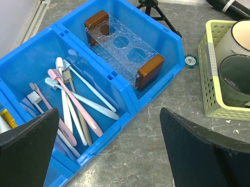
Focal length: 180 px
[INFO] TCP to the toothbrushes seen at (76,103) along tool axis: 13.4 centimetres
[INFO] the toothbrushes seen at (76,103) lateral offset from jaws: 7.0 centimetres left
